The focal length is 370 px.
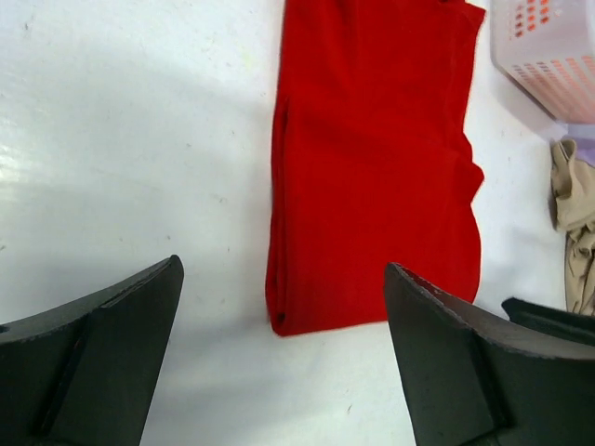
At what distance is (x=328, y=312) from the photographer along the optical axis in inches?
8.94

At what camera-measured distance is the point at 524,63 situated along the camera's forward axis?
421 millimetres

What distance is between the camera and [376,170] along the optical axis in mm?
267

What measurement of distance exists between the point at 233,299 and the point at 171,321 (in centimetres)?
6.6

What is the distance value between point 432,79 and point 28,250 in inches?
12.80

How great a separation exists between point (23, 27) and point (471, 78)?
1.234 ft

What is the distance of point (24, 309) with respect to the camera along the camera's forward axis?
143 millimetres

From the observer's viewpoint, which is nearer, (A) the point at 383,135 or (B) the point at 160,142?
(B) the point at 160,142

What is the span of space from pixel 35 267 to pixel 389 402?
263 mm

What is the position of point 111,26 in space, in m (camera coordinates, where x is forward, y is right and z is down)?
(0.167, -0.086, -0.092)

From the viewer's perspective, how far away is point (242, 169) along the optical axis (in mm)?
210

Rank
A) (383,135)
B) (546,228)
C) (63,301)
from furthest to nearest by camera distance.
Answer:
(546,228), (383,135), (63,301)

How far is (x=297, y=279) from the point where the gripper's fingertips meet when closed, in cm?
6.0

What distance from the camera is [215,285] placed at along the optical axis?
0.197m

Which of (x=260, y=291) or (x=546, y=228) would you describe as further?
(x=546, y=228)

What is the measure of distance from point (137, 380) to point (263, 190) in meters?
0.132

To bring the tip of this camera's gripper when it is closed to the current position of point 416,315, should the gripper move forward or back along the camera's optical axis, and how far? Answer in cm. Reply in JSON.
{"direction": "back", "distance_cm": 3.9}

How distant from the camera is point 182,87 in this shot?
0.188 m

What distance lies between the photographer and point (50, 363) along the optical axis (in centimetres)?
7.2

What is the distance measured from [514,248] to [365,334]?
305mm

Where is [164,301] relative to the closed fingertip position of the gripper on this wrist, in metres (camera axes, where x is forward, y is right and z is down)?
(-0.019, -0.042, 0.010)

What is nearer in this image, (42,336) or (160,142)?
(42,336)

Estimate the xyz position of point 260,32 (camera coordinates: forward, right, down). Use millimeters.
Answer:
(221, -22, -118)

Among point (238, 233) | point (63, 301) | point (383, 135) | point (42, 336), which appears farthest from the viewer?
point (383, 135)

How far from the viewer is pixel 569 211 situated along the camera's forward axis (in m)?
0.542

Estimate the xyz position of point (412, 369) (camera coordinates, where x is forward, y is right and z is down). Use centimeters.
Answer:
(11.3, 3.6, 4.5)

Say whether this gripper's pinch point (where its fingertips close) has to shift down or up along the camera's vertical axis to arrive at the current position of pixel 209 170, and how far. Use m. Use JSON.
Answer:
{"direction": "up", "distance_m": 0.047}
